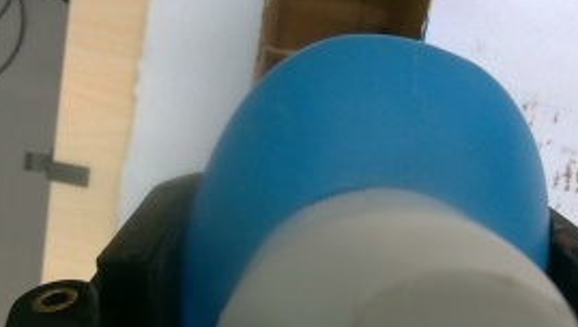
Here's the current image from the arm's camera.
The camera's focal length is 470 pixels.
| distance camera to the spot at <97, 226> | 49.1 centimeters |
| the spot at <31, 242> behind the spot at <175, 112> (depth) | 71.1 centimeters |
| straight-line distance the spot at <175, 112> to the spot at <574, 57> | 38.5 centimeters |
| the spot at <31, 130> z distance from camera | 114.6 centimeters |
